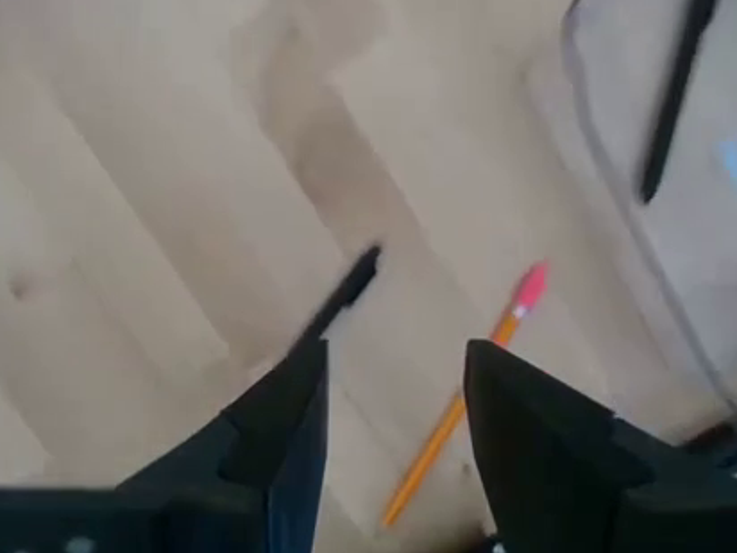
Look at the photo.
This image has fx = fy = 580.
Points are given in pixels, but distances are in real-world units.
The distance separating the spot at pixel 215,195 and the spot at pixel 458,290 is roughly 15.9cm.
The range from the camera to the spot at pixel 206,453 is 6.2cm.
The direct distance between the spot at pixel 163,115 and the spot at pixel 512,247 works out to 22.3cm.
